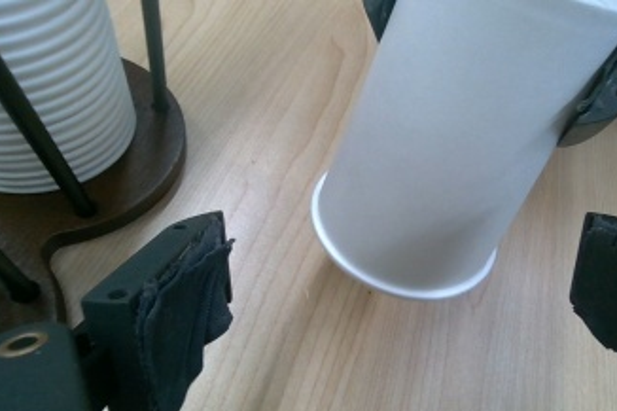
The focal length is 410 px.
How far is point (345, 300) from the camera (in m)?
0.191
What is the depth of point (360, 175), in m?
0.130
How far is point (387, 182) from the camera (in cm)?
12.4
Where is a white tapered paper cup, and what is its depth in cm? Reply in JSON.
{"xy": [485, 65], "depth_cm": 9.5}
